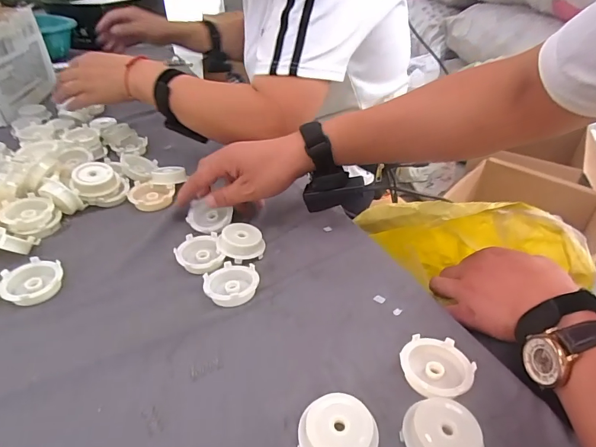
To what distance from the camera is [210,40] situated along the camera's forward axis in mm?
880

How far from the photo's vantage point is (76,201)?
0.49 meters

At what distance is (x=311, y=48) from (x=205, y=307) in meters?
0.34

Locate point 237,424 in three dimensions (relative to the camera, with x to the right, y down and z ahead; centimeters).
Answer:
(-4.6, 15.5, 29.2)

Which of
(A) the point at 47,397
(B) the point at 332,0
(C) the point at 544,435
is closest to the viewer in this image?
(C) the point at 544,435

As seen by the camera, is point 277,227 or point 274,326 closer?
point 274,326

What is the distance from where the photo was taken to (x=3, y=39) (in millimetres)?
695

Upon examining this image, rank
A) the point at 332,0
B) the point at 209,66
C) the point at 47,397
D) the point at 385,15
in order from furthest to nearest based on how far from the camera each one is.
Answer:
the point at 209,66, the point at 385,15, the point at 332,0, the point at 47,397

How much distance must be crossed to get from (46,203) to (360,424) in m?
0.44

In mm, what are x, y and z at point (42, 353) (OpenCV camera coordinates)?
(-219, 112, 337)

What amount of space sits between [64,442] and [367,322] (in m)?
0.26

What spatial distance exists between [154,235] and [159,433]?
9.54 inches

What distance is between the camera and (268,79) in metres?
0.49

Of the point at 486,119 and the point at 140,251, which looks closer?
the point at 486,119

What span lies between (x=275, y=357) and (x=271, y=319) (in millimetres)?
42

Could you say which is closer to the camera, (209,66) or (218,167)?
(218,167)

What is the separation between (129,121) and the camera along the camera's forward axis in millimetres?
738

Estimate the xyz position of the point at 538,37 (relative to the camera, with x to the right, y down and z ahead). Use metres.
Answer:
(1.240, -0.953, 1.995)

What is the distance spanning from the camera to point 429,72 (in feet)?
8.42

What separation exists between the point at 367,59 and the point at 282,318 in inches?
16.88

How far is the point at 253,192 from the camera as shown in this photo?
1.415 feet

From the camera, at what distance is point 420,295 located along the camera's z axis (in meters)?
0.40

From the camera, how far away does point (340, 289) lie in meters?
0.41
